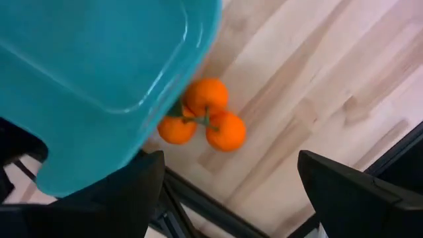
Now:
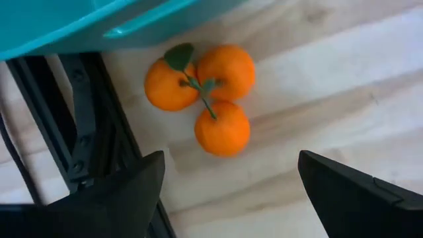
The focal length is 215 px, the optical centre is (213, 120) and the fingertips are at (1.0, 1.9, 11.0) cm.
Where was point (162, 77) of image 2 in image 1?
[171, 125]
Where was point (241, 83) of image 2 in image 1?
[220, 101]
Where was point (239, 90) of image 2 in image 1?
[222, 105]
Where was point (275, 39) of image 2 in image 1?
[223, 55]
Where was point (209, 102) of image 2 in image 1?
[207, 122]
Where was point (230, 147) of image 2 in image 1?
[236, 140]
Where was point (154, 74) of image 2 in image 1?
[165, 125]
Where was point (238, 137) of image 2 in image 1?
[238, 132]
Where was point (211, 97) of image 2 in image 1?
[206, 117]
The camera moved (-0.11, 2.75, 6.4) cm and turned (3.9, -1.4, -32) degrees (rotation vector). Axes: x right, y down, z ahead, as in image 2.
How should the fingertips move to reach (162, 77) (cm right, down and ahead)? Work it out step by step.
Match in image 1: (171, 125)
Lens distortion: small
Without the rotation = (171, 125) rotated by (-3.9, 1.4, 32) degrees = (176, 117)
Disparity in y = 117 − 77 = 40 px
Pixels from centre = 117 − 120 = -3 px
Depth = (focal length × move down − pixels from centre × move ahead) ÷ disparity = (215 × 2.75 − (-3) × 6.4) ÷ 40 = (591.25 − (-19.2)) ÷ 40 = 610.45 ÷ 40 = 15.3 cm
Right of the camera = (x − centre x) × depth ÷ focal length = (162 − 213) × 15.3 ÷ 215 = -3.6 cm
Down from the camera = (y − centre y) × depth ÷ focal length = (77 − 120) × 15.3 ÷ 215 = -3.1 cm
From the fingertips = (right, down, depth) − fingertips = (-3.6, -3.1, 15.3) − (1.0, 1.9, 11.0) = (-4.6, -5.0, 4.3) cm
Between the fingers? no
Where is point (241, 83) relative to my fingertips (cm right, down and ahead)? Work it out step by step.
Match in image 1: (220, 101)
Lens distortion: small
Without the rotation = (220, 101) rotated by (-3.9, 1.4, 32) degrees = (230, 123)
Disparity in y = 123 − 83 = 40 px
Pixels from centre = 123 − 120 = 3 px
Depth = (focal length × move down − pixels from centre × move ahead) ÷ disparity = (215 × 2.75 − 3 × 6.4) ÷ 40 = (591.25 − 19.2) ÷ 40 = 572.05 ÷ 40 = 14.3 cm
Right of the camera = (x − centre x) × depth ÷ focal length = (241 − 213) × 14.3 ÷ 215 = 1.9 cm
Down from the camera = (y − centre y) × depth ÷ focal length = (83 − 120) × 14.3 ÷ 215 = -2.5 cm
From the fingertips = (right, down, depth) − fingertips = (1.9, -2.5, 14.3) − (1.0, 1.9, 11.0) = (0.9, -4.4, 3.3) cm
Between the fingers? no
